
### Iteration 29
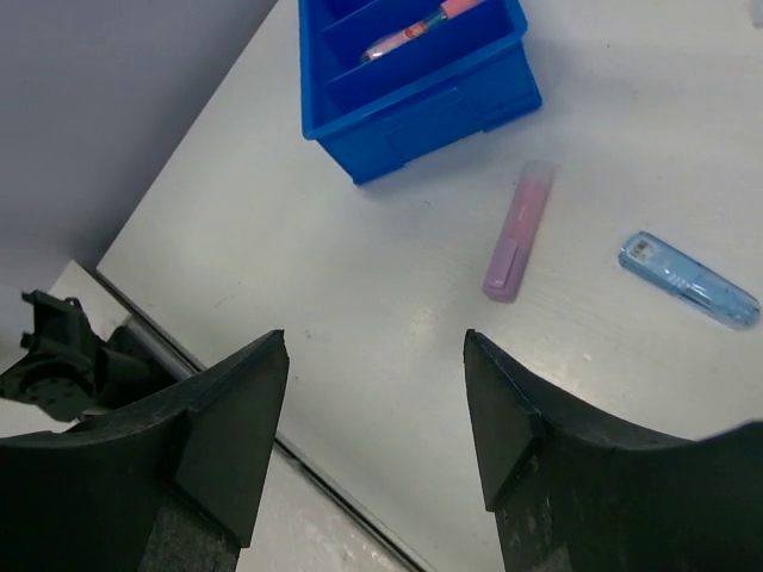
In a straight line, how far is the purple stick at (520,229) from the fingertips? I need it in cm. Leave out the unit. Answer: 23.8

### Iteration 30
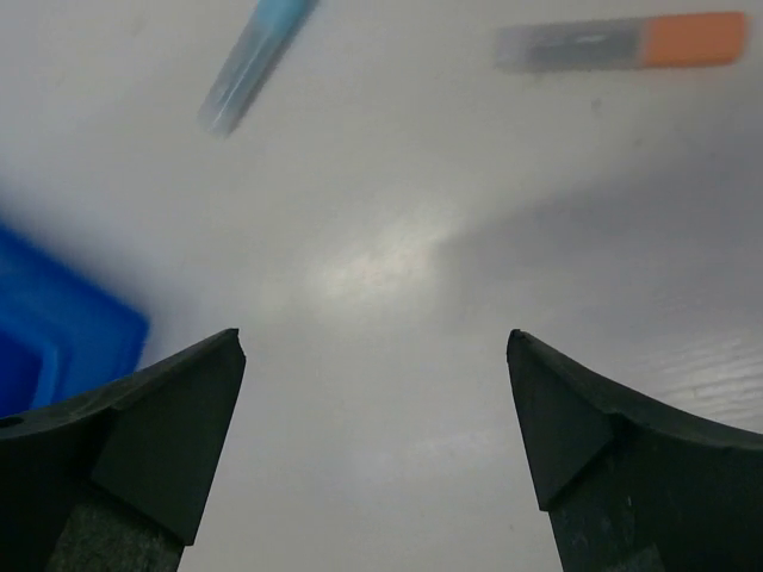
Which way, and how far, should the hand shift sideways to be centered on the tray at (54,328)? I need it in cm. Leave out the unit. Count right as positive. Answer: -20.3
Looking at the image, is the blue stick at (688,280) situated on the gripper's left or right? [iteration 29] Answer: right
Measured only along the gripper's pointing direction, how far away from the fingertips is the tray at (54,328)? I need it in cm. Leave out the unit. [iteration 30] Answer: 7.9
